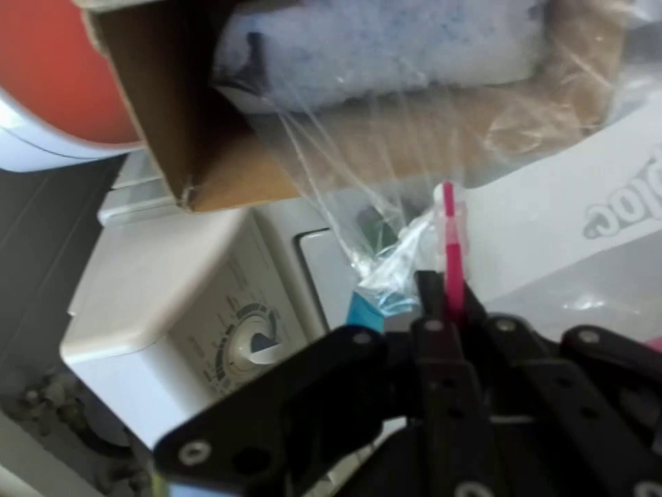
Which one is less deep in the scene, pixel column 281, row 467 or pixel column 87, row 104?
=> pixel column 281, row 467
What's the distance to pixel column 7, row 90 from the camera position?
=> 0.279 m
In the actual world, pixel column 87, row 104 is how far from pixel column 326, row 242?
=> 0.298 m
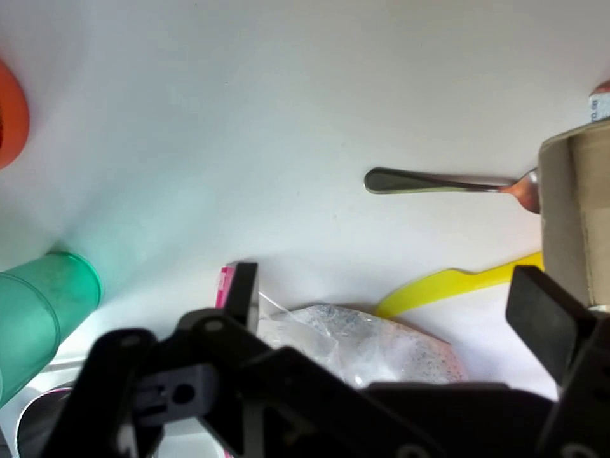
Which one is less deep in the scene, pixel column 120, row 272 or pixel column 531, row 409?
=> pixel column 531, row 409
What's the distance to pixel column 185, row 305 from the camera position?
=> 0.410 m
In the actual world, pixel column 166, row 131 is how far from pixel column 531, row 409?
=> 0.338 m
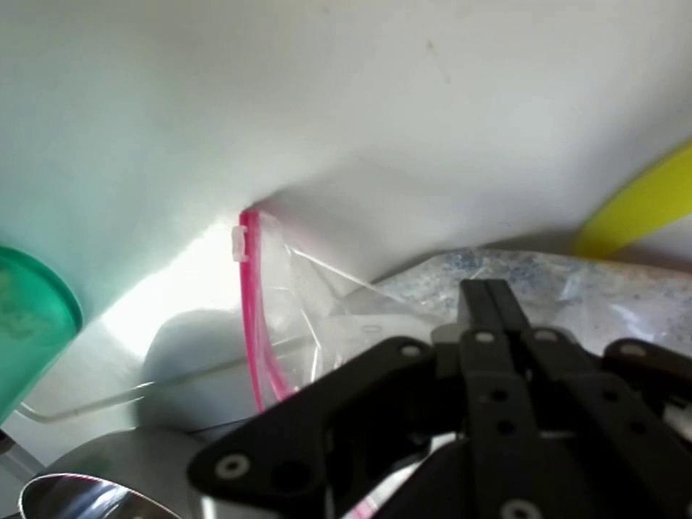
Which one is less deep in the scene, pixel column 127, row 307 or pixel column 169, row 46?
=> pixel column 169, row 46
What's the distance to pixel column 495, row 454 from the camera position?
=> 0.080 m
In the actual world, pixel column 26, row 189 is how far from pixel column 127, row 307?
=> 0.070 m
